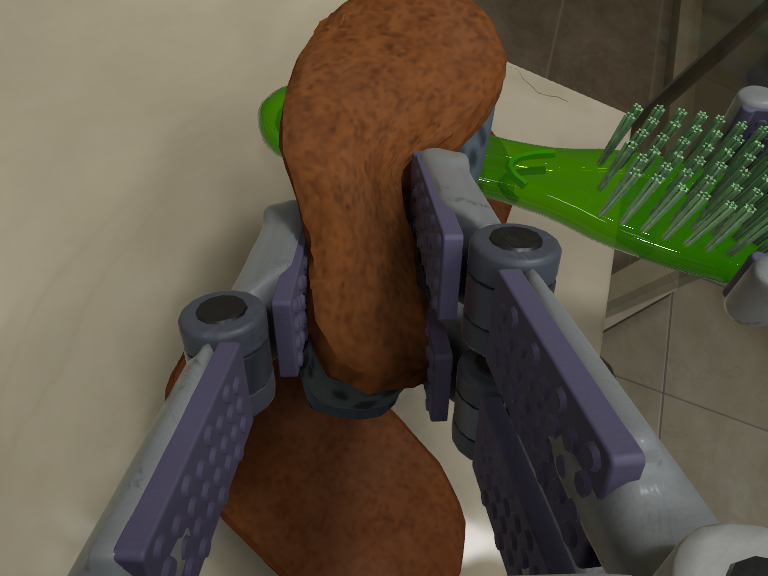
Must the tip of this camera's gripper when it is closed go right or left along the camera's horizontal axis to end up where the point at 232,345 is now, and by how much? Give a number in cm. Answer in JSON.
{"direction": "left", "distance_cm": 2.0}

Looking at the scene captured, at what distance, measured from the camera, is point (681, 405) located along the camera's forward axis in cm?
119.7

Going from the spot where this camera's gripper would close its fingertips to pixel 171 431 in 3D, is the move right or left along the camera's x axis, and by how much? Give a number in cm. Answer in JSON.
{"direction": "left", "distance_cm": 2.4}

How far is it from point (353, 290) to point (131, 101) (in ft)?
0.620

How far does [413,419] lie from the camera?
9.12 inches

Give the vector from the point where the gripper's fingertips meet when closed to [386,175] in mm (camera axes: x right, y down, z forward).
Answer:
(5, -22, 2)

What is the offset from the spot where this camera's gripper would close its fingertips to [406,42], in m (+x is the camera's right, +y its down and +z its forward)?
(0.010, -0.060, 0.016)

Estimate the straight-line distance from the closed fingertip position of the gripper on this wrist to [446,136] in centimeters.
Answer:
4.0

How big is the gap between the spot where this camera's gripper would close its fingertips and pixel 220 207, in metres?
0.132

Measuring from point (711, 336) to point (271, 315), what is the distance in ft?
4.611

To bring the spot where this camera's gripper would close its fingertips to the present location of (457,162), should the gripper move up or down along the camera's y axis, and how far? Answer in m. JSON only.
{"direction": "up", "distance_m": 0.023}

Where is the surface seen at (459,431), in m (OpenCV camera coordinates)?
(0.015, 0.028, 0.109)

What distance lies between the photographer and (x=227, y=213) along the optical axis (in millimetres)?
240

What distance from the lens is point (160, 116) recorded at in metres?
0.247

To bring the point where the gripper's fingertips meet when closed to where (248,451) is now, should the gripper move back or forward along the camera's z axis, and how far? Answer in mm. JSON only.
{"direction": "forward", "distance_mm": 45}

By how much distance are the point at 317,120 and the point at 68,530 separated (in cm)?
16.6

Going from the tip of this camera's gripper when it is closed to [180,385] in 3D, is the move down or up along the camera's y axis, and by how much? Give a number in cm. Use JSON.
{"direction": "down", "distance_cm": 2.0}

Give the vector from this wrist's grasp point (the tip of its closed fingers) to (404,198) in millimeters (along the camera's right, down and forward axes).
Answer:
(10, -17, 5)

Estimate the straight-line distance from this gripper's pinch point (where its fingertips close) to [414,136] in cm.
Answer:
3.5

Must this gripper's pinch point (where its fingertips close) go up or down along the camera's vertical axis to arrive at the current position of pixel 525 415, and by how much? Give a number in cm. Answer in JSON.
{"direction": "down", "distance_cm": 2.3}
